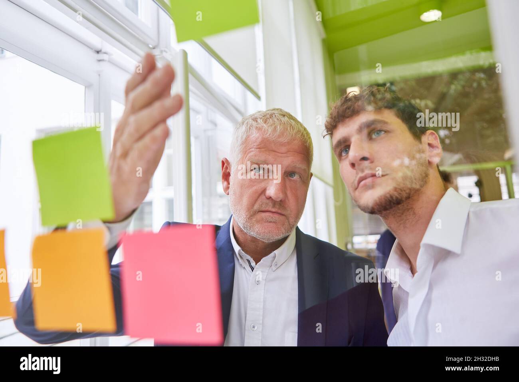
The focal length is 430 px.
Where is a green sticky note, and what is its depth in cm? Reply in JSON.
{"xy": [72, 177], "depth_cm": 32.5}
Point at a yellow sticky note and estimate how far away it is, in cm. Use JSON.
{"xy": [72, 283], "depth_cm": 32.1}
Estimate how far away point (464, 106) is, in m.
0.295
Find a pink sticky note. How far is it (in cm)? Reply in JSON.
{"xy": [173, 286], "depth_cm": 31.1}
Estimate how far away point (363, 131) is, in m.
0.296
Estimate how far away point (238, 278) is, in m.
0.308
